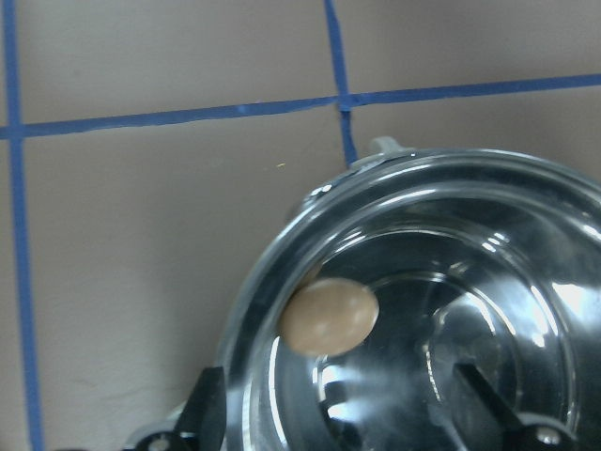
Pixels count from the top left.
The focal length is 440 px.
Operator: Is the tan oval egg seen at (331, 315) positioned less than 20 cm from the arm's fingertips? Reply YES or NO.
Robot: YES
